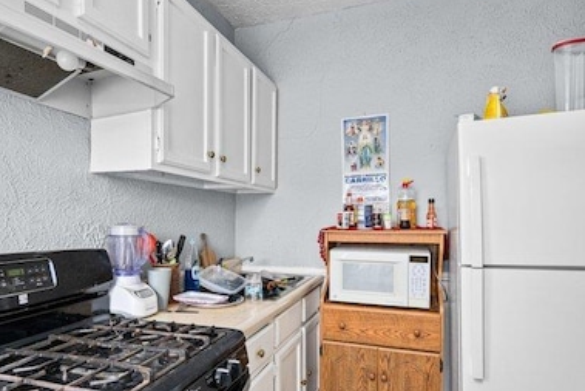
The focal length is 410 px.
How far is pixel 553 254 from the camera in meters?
1.54

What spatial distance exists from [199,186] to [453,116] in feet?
5.03

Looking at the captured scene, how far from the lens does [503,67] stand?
244cm

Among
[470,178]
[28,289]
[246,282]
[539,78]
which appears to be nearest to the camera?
[28,289]

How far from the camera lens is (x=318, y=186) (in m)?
2.73

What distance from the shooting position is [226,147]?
80.8 inches

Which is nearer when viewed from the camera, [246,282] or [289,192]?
[246,282]

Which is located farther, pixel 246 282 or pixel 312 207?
pixel 312 207

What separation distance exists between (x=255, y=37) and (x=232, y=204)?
3.84ft

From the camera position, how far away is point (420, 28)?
2.58 metres

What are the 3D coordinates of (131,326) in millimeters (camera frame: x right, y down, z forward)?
(-525, 428, 1288)

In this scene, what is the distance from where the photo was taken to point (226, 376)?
107cm

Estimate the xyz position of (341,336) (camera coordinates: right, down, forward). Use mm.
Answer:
(256, 750, 2175)

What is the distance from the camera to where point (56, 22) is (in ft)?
3.68

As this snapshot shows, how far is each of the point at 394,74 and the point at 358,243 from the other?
42.0 inches

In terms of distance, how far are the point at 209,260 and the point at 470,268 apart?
1411 millimetres

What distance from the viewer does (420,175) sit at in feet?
8.33

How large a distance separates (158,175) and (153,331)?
763mm

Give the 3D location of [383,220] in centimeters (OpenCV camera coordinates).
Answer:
(53, 15, 246)

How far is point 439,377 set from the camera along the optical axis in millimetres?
2016

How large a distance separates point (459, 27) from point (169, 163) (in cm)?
193

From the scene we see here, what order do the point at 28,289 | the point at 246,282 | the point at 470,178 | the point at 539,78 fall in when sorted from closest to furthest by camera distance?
the point at 28,289, the point at 470,178, the point at 246,282, the point at 539,78
